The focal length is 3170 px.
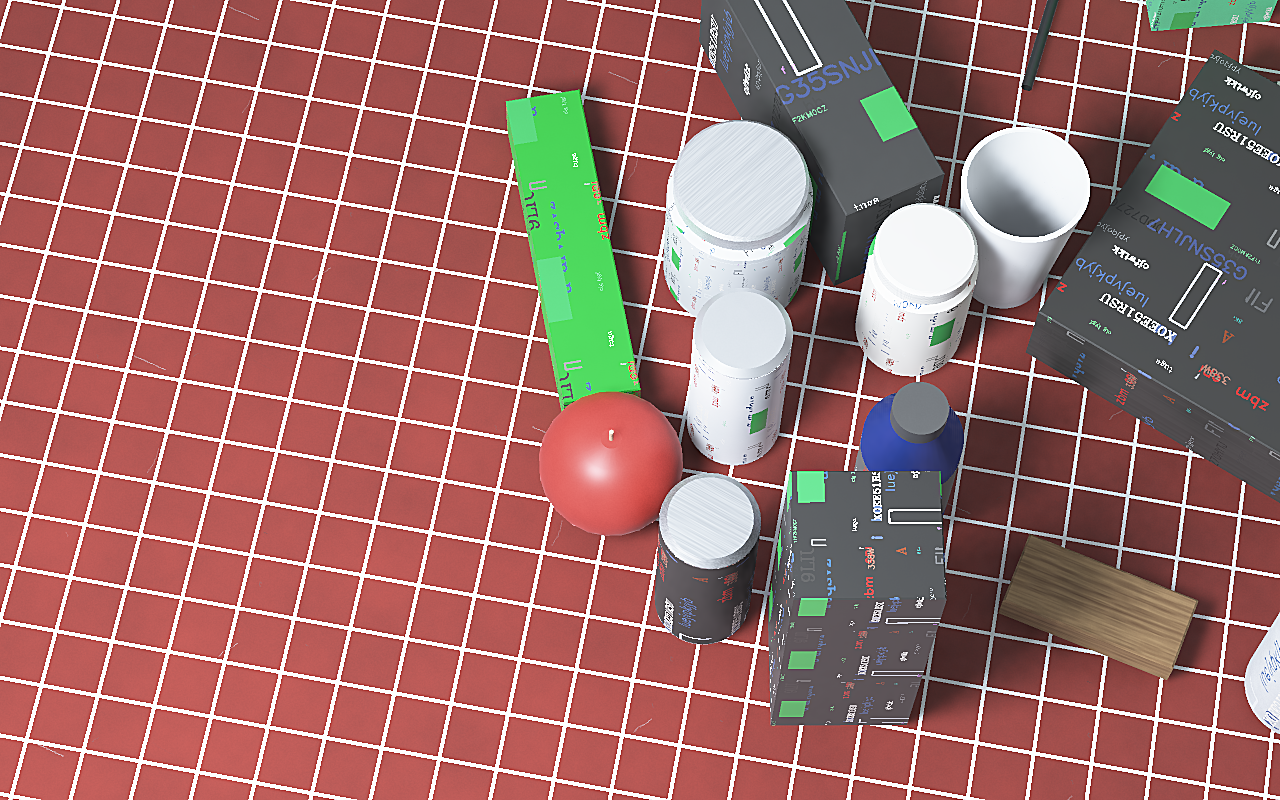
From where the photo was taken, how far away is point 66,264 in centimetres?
183.9

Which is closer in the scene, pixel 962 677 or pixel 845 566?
pixel 845 566

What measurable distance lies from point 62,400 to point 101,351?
3.7cm

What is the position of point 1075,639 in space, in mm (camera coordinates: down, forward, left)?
(133, 1752, -241)

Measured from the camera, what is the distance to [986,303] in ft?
6.019

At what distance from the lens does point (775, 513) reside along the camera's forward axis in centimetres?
178.6

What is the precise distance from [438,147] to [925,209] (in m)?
0.311

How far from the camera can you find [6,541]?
1.773m

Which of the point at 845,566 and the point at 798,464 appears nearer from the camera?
the point at 845,566

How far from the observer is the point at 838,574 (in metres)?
1.546

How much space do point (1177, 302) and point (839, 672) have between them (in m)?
0.306

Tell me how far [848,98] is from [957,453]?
0.727ft

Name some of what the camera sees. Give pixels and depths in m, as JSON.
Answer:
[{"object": "cup", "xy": [1024, 203], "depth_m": 1.819}, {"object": "block", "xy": [1098, 607], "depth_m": 1.744}]

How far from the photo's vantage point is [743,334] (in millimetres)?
1681

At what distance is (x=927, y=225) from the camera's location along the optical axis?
1731 mm

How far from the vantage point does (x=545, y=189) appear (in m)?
1.820

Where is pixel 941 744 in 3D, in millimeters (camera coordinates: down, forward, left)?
(189, 1736, -165)

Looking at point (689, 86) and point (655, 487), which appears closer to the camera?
point (655, 487)
